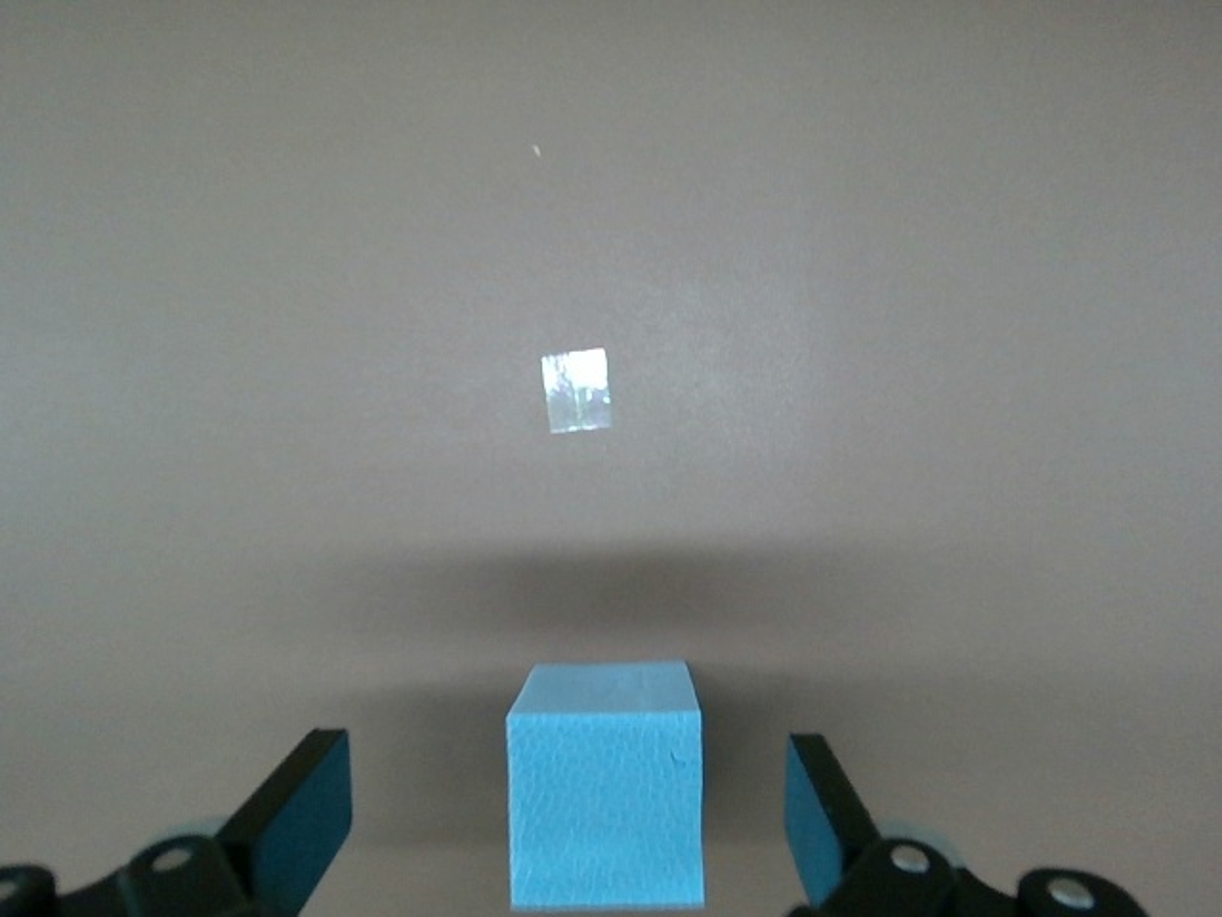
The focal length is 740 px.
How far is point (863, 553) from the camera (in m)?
0.28
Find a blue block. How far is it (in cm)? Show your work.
Position in the image: (604, 736)
Edge pixels: (508, 788), (701, 783)
Apparent span = sqrt((701 - 508)**2 + (788 - 783)**2) = 193 px
Actual span ~ 5.6 cm
Depth = focal length * actual span / apparent span = 740 * 5.6 / 193 = 21.5 cm
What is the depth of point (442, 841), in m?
0.29
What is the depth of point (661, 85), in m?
0.27
